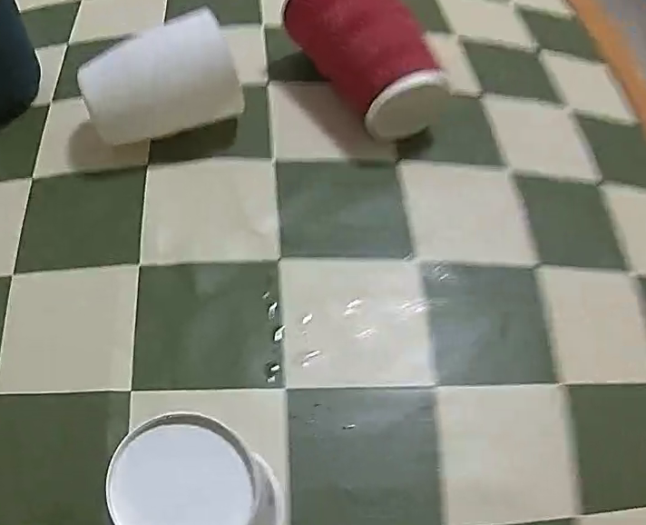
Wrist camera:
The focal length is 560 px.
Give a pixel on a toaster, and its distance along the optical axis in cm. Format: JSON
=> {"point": null, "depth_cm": null}
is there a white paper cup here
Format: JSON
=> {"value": true}
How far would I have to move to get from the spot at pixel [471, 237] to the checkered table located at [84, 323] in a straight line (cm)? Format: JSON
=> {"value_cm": 23.7}
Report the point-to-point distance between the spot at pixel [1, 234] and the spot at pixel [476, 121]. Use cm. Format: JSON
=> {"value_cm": 33.9}
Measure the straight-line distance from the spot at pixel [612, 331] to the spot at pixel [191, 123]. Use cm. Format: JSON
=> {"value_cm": 29.5}
